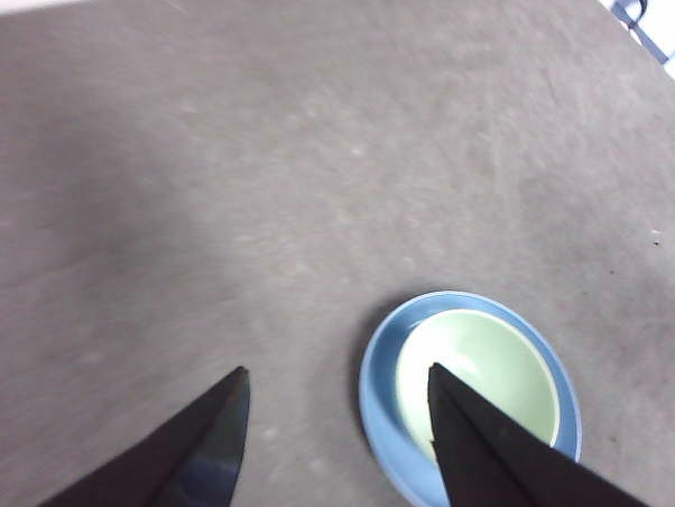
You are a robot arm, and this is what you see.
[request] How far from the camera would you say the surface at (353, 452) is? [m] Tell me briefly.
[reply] Roughly 0.409 metres.
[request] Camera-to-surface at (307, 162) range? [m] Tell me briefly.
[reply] Roughly 0.526 metres.
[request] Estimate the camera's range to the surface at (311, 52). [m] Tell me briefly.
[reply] Close to 0.595 metres.
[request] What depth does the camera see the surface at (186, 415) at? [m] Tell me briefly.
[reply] Close to 0.096 metres.
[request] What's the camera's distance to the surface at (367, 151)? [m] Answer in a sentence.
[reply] Its depth is about 0.553 metres.
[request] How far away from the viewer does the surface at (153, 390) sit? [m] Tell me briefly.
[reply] Close to 0.390 metres.
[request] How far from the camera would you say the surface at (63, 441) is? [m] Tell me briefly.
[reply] 0.359 metres.
